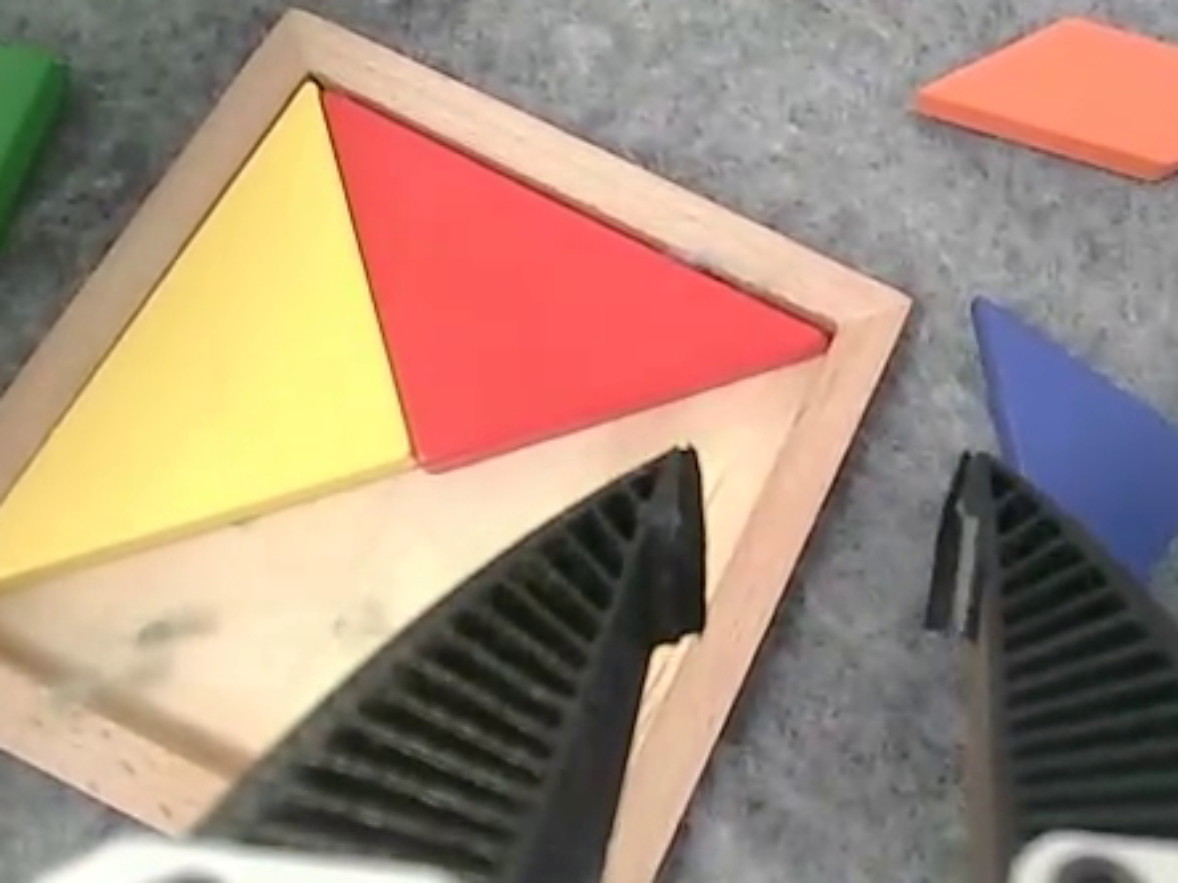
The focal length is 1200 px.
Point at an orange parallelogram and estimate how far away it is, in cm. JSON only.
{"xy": [1110, 94], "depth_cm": 22.8}
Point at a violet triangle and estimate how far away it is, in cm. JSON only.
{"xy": [1089, 441], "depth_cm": 20.2}
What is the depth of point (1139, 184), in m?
0.229
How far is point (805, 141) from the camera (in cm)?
22.6
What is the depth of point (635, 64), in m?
0.228
